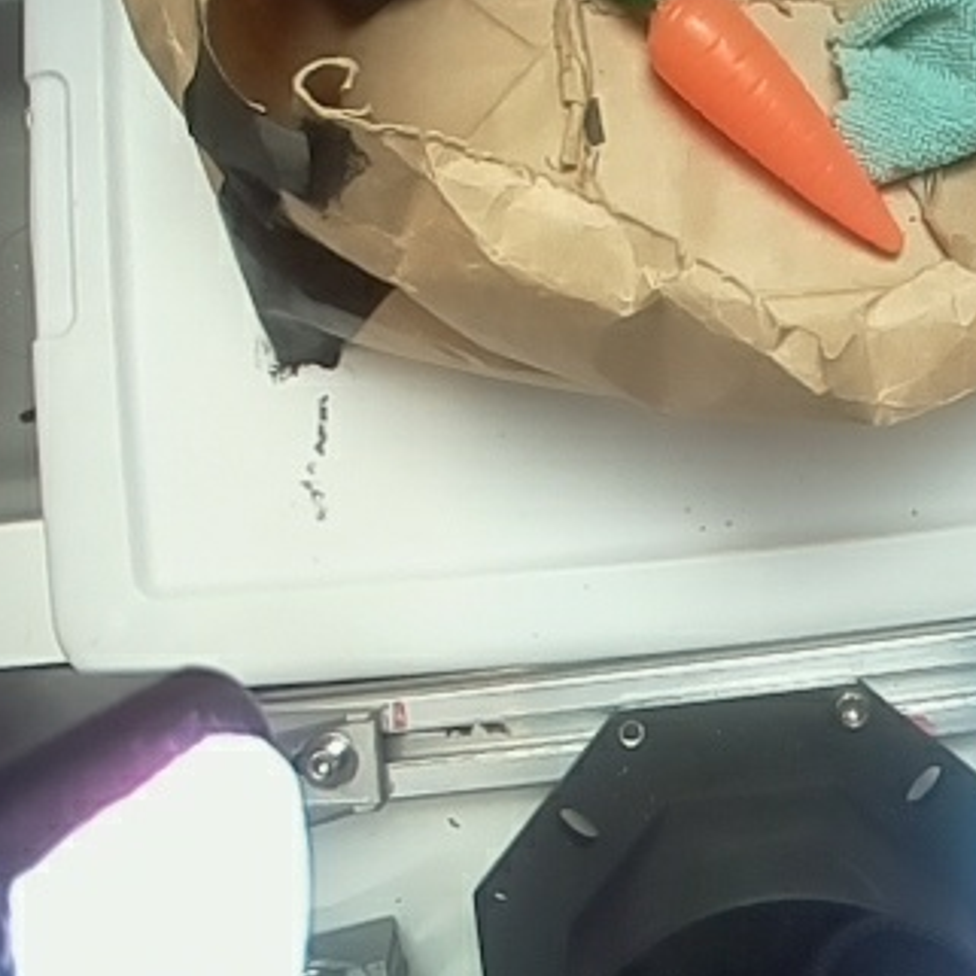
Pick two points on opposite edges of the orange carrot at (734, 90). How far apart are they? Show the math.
Physical size ≈ 2.8 cm
Edge pixels: (701, 120), (779, 52)
Size in the image = √((779 - 701)² + (120 - 52)²) = 103 px
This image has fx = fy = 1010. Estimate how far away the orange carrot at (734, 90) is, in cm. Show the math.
Depth = focal length · physical size / size in the image = 1010 · 2.8 / 103 = 27.5 cm
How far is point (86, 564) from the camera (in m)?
0.291
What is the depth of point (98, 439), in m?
0.294
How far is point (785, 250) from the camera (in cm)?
29.3
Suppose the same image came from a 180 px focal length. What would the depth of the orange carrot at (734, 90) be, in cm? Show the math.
Depth = focal length · physical size / size in the image = 180 · 2.8 / 103 = 4.9 cm
